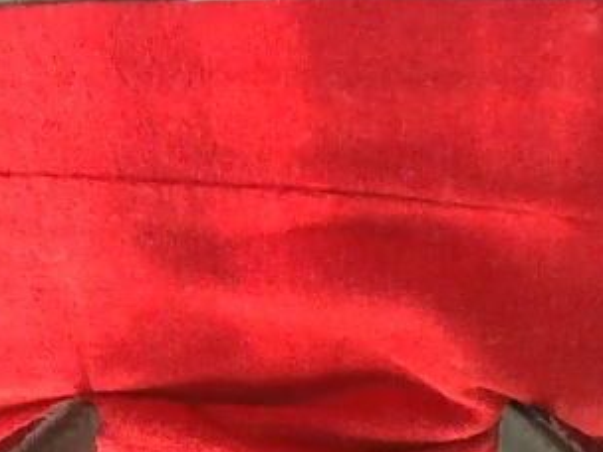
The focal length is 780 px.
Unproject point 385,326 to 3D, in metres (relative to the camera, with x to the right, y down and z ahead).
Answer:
(0.015, 0.018, 0.136)

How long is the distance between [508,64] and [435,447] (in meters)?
0.072

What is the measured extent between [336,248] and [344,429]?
0.119 feet

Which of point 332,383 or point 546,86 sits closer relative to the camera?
point 546,86

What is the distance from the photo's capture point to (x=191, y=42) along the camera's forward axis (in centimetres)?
12.2

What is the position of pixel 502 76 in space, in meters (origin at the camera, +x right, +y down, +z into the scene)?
(0.031, -0.023, 0.122)

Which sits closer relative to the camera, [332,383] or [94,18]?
[94,18]

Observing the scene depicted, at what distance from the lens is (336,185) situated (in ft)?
0.427

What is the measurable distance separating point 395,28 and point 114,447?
0.300ft

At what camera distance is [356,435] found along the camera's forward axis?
14.4 cm

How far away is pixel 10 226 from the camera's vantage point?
136 mm

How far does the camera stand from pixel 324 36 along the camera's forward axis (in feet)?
0.398

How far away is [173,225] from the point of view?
134mm

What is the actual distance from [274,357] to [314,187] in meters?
0.033

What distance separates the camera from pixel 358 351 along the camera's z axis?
0.139 m

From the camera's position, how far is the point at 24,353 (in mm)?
145

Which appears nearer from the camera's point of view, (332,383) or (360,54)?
(360,54)

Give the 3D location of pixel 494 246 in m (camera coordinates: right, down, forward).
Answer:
(0.033, 0.004, 0.132)

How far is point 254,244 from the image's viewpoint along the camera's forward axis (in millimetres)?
134

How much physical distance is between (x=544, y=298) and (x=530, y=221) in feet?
0.047

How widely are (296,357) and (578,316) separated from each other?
0.050m
